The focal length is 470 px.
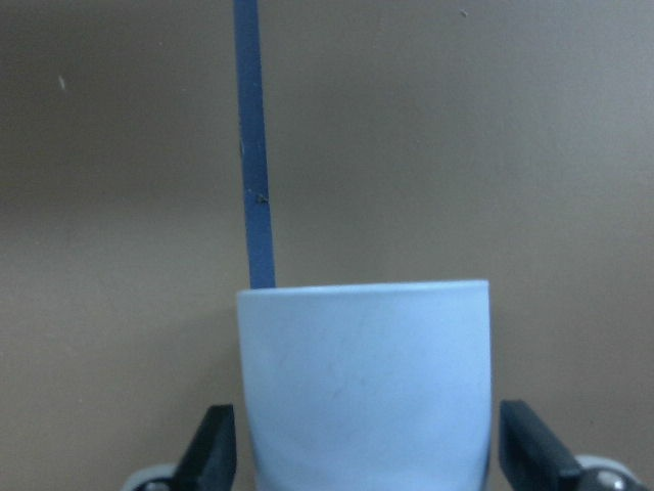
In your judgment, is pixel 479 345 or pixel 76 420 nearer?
pixel 479 345

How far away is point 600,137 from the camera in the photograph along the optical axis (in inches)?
8.03

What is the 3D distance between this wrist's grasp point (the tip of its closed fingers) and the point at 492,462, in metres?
0.07

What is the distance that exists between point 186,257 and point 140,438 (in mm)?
73

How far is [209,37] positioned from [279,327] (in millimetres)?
132

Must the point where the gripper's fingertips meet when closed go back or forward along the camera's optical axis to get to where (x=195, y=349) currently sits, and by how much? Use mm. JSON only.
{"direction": "forward", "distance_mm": 28}

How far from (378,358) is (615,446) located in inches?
5.66

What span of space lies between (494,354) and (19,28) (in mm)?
235

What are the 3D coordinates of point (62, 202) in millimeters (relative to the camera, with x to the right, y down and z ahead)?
(-106, -18, 188)

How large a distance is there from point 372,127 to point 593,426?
154 mm

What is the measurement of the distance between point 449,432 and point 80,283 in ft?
0.48

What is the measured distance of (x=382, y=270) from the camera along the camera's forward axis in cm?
19.5

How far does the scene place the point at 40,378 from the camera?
0.18m

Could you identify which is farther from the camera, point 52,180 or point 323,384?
point 52,180

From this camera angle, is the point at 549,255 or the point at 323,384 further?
the point at 549,255

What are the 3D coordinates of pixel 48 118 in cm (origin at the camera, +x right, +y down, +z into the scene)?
(-11.2, -5.2, 19.0)

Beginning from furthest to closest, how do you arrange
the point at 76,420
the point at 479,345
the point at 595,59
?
the point at 595,59, the point at 76,420, the point at 479,345

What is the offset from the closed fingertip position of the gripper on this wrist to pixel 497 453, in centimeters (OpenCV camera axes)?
(5.7, 2.6, 3.3)

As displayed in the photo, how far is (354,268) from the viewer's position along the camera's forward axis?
0.19 metres

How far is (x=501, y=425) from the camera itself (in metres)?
0.15

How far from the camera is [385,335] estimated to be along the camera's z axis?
0.388 feet

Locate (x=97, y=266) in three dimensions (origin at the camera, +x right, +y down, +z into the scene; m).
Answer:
(-0.091, 0.008, 0.188)

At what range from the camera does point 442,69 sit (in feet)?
0.66

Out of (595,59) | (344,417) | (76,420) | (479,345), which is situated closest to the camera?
(344,417)

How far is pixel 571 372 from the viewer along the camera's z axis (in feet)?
0.65

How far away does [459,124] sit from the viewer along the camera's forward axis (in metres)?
0.20

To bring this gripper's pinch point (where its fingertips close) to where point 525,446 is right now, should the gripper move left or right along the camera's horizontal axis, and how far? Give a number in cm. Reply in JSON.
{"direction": "right", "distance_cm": 4.1}
